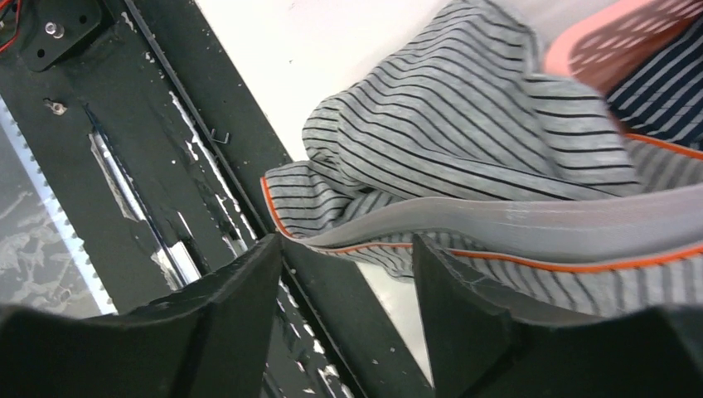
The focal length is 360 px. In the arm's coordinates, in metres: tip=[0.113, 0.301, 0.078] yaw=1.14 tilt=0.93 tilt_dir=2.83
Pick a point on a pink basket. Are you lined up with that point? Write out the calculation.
Pink basket: pixel (598, 51)
Spot straight below the gripper: (354, 236)
Error right in the image ≈ 0.106 m
Error up in the image ≈ 0.079 m
Image right, in the arm's axes = (cos(yaw), sin(yaw)) = (cos(1.14), sin(1.14)) = (0.418, 0.909)
Image up, in the arm's axes = (-sin(yaw), cos(yaw)) = (-0.909, 0.418)
Move = error right × image right + error up × image up = 0.106 × (0.418, 0.909) + 0.079 × (-0.909, 0.418) = (-0.028, 0.129) m
New position = tip + move = (0.113, 0.301) + (-0.028, 0.129) = (0.085, 0.430) m
Distance to move = √((-0.028)² + 0.129²) = 0.132 m
Lined up (within 0.02 m)? 0.132 ≥ 0.02, so no
